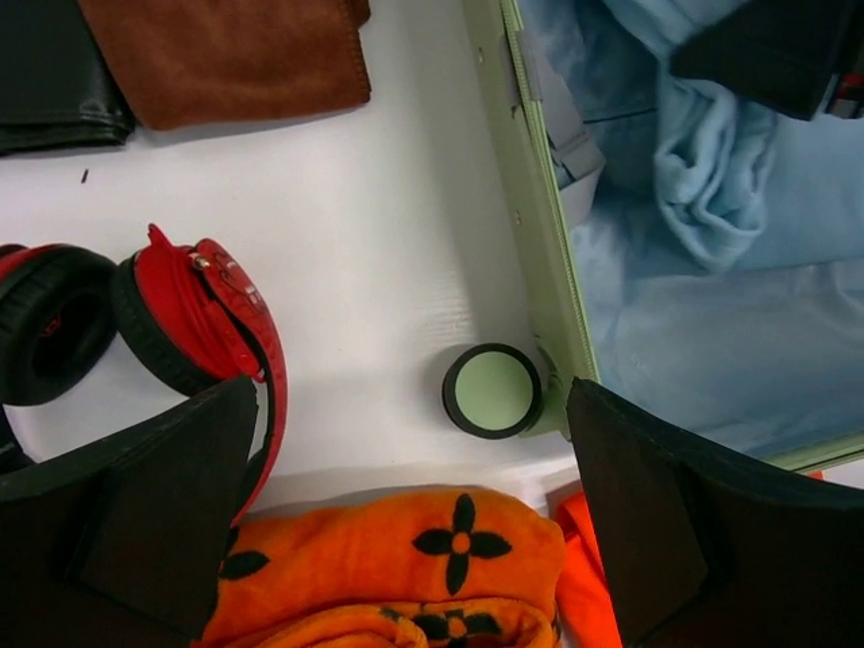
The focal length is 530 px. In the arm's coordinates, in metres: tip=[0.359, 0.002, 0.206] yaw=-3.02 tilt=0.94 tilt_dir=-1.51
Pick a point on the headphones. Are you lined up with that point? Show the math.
Headphones: pixel (191, 313)
Where the gripper would land if lowered vertically: (401, 374)
Error right in the picture ≈ -0.100 m
Error up in the picture ≈ 0.032 m
Picture right, in the arm's axes = (cos(yaw), sin(yaw)) = (cos(-3.02), sin(-3.02)) = (-0.993, -0.121)
Picture up, in the arm's axes = (-sin(yaw), cos(yaw)) = (0.121, -0.993)
Move = error right × picture right + error up × picture up = -0.100 × (-0.993, -0.121) + 0.032 × (0.121, -0.993) = (0.103, -0.020) m
Target = tip + move = (0.359, 0.002) + (0.103, -0.020) = (0.462, -0.018) m
Length of the move = √(0.103² + (-0.020)²) = 0.105 m
Lined up (within 0.02 m)? 0.105 ≥ 0.02, so no
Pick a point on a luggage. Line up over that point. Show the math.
Luggage: pixel (748, 358)
Where the gripper would land if lowered vertically: (401, 374)
Error right in the picture ≈ 0.238 m
Error up in the picture ≈ 0.008 m
Picture right, in the arm's axes = (cos(yaw), sin(yaw)) = (cos(-3.02), sin(-3.02)) = (-0.993, -0.121)
Picture up, in the arm's axes = (-sin(yaw), cos(yaw)) = (0.121, -0.993)
Move = error right × picture right + error up × picture up = 0.238 × (-0.993, -0.121) + 0.008 × (0.121, -0.993) = (-0.235, -0.037) m
Target = tip + move = (0.359, 0.002) + (-0.235, -0.037) = (0.124, -0.035) m
Length of the move = √((-0.235)² + (-0.037)²) = 0.238 m
Lined up to begin with (within 0.02 m)? 0.238 ≥ 0.02, so no
